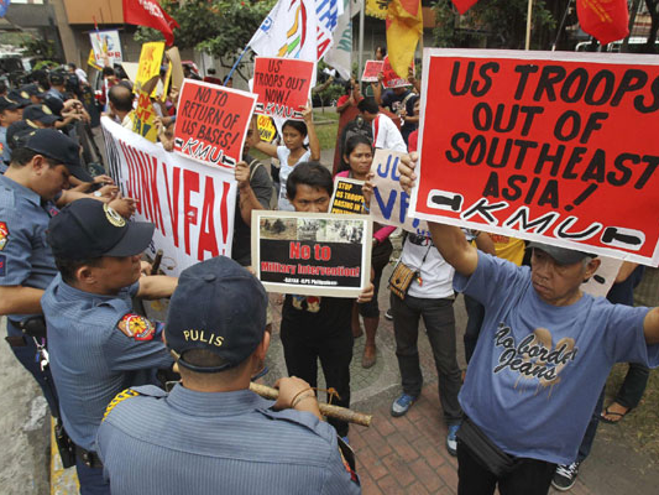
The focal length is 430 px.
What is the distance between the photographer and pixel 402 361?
3.67 metres

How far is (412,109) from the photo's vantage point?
26.0 ft

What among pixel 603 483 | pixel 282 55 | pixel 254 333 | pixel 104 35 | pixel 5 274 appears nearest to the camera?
pixel 254 333

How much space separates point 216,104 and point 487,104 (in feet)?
6.66

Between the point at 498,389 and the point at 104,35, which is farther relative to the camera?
the point at 104,35

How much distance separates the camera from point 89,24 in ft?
85.6

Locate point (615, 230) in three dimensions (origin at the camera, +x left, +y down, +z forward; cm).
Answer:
(-102, -6, 150)

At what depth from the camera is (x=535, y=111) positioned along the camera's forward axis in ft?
5.07

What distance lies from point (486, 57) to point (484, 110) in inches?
7.3

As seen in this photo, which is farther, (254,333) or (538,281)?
(538,281)

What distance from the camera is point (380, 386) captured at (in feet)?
13.3

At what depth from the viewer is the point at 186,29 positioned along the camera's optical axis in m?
14.2

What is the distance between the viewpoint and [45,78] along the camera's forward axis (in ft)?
38.7

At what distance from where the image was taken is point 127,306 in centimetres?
202

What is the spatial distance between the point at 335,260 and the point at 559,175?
137cm

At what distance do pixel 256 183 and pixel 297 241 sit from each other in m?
0.97

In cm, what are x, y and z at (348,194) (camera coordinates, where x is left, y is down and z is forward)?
(-14, -39, 319)

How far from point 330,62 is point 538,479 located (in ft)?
17.2

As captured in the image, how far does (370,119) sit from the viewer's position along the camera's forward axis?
706cm

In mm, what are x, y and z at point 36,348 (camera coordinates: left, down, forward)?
(1935, 667, 2920)

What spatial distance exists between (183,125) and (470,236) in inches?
88.3

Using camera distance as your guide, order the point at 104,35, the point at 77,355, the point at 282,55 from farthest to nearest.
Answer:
the point at 104,35 → the point at 282,55 → the point at 77,355

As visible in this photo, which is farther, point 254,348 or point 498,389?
point 498,389
